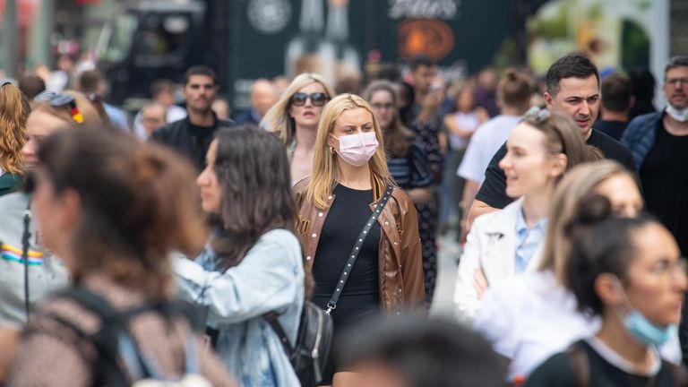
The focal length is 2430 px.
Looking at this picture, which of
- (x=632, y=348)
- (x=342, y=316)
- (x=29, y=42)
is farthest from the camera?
(x=29, y=42)

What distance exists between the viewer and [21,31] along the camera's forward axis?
6631cm

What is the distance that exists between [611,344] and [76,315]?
1804mm

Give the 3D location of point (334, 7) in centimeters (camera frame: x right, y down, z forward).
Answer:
(-16, -308, 4031)

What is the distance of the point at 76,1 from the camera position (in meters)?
68.7

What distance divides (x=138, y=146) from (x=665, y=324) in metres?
1.65

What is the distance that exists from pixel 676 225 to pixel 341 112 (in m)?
3.51

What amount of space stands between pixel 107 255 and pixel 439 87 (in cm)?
1892

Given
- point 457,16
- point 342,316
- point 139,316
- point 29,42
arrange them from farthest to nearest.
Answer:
1. point 29,42
2. point 457,16
3. point 342,316
4. point 139,316

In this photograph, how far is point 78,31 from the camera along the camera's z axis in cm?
6725

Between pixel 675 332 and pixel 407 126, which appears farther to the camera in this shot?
pixel 407 126

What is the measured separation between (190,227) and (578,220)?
162 centimetres

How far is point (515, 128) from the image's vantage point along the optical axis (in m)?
9.04

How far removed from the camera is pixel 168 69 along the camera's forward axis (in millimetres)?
45656

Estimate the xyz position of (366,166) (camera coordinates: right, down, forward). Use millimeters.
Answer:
(121, -145, 12859)

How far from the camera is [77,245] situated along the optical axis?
19.0 feet

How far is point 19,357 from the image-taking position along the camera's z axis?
5570 millimetres

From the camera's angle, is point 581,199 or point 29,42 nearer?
point 581,199

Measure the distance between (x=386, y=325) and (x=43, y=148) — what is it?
4.79 ft

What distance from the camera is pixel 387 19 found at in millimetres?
39969

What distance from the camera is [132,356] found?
5.60 m

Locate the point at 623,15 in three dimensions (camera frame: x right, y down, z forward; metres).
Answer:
(3.57, -2.27, 30.97)

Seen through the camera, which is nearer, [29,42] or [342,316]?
[342,316]
